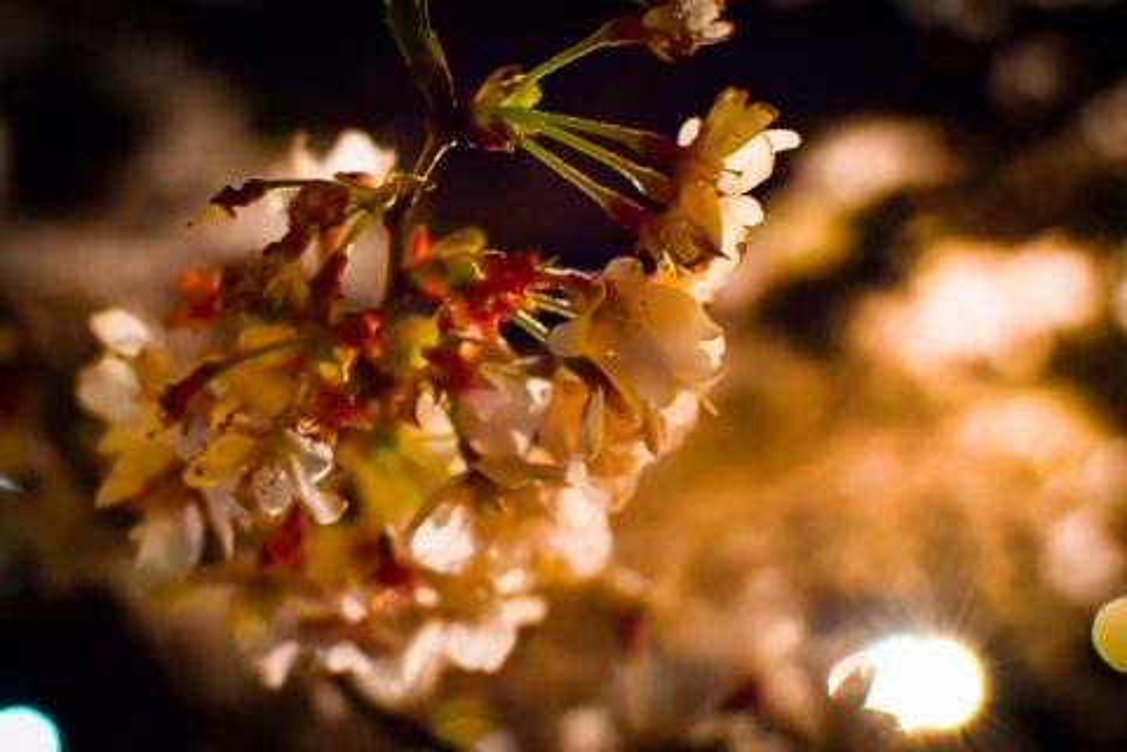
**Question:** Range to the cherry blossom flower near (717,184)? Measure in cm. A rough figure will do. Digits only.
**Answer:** 33

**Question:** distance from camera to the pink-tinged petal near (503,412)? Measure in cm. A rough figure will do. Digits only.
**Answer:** 34

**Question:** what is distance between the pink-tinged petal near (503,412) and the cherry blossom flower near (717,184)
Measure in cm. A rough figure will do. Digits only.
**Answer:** 5

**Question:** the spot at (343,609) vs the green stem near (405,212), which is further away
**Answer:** spot at (343,609)

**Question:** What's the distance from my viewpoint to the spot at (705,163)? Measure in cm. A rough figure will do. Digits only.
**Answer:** 33

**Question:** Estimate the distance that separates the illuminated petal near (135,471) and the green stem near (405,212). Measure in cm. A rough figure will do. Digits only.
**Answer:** 7

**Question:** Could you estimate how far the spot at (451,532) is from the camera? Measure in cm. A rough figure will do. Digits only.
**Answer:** 36

